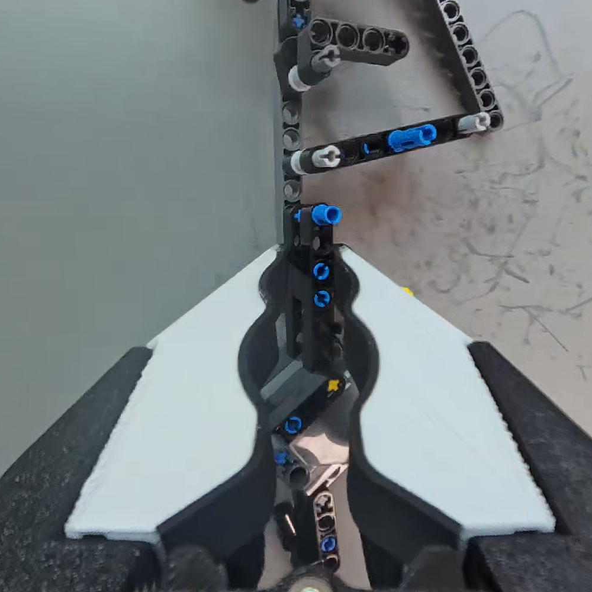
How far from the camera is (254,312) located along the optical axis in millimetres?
105

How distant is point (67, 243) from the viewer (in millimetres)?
170

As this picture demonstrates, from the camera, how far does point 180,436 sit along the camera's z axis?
0.076m

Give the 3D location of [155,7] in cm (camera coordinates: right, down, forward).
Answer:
(-4.8, -9.9, 16.6)

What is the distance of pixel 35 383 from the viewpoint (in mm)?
174

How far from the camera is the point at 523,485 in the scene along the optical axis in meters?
0.067

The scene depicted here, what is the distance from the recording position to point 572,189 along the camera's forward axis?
18.3cm

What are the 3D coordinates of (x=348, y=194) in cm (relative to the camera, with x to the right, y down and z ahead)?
(2.0, -3.8, 17.6)

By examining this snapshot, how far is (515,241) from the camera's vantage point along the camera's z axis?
0.183 metres

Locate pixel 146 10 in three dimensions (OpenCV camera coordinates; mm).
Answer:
(-51, -98, 166)

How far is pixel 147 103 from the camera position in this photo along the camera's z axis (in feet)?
0.553

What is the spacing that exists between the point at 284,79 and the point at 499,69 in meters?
0.088

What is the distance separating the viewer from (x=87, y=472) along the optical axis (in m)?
0.071
